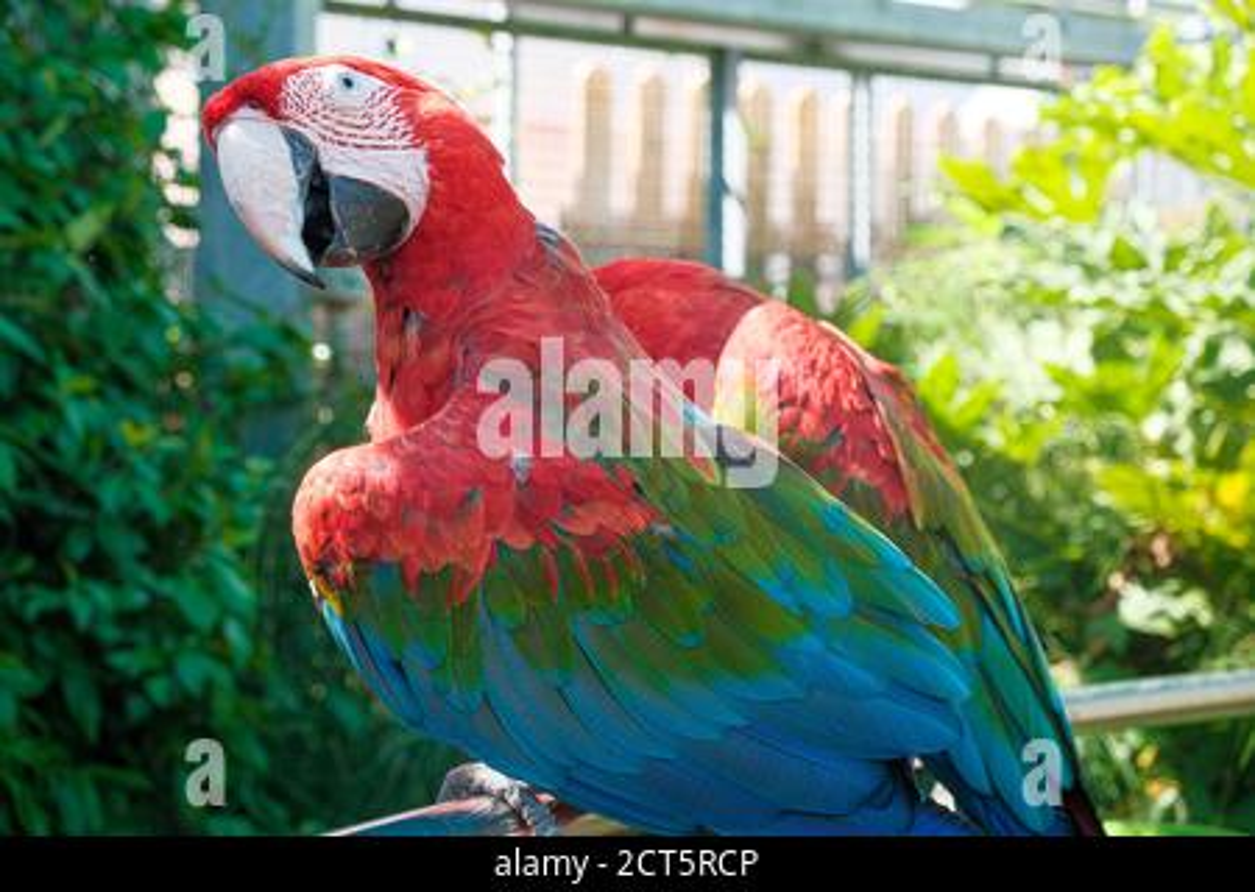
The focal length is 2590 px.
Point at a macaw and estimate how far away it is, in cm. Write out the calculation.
Pixel: (598, 550)
Endpoints: (204, 124), (1075, 826)
Size in the image = √((1075 − 204)² + (826 − 124)²) = 1119 px
Real size ≈ 50.0 cm
Distance from the camera = focal length × real size / size in the image = 2590 × 50.0 / 1119 = 115.7 cm
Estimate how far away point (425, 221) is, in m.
1.148
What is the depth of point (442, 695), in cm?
117.6
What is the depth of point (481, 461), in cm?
112.9
